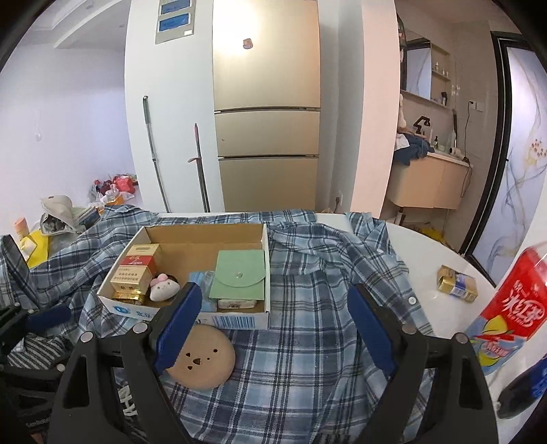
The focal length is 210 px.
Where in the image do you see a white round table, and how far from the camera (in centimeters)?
(430,259), 33.3 centimeters

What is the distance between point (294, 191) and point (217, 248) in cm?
82.1

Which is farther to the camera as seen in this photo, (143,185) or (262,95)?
(143,185)

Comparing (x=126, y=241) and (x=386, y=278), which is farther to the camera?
(x=126, y=241)

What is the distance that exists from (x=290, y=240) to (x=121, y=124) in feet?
11.684

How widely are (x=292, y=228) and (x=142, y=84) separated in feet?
5.687

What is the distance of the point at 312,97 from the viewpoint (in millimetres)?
859

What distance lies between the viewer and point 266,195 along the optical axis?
1136mm

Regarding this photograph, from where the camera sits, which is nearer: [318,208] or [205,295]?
[205,295]

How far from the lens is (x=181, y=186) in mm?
1642

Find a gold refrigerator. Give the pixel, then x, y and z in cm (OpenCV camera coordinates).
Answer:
(267, 112), at (-2.6, -55.5, 90.2)

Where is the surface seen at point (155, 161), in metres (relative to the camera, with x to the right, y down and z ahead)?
(-0.982, -0.562, 1.501)

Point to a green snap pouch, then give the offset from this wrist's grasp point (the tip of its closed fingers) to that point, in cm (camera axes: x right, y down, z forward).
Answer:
(239, 274), offset (-4.6, 2.7, 14.9)

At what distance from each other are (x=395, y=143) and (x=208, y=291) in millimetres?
1304

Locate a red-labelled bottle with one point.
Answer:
[512,300]

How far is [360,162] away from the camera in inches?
43.54

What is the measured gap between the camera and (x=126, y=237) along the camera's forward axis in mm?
374

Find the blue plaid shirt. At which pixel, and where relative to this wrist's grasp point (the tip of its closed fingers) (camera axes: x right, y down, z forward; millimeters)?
(307, 307), offset (46, 70, 134)

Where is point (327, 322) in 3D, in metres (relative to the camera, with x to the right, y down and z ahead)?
(0.069, 0.120, 0.241)

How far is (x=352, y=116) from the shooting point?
3.579 feet

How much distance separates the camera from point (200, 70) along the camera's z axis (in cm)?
113.9

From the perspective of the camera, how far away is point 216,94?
845 mm

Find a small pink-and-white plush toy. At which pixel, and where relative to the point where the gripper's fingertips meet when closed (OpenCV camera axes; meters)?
(164, 287), offset (-0.149, 0.046, 0.124)
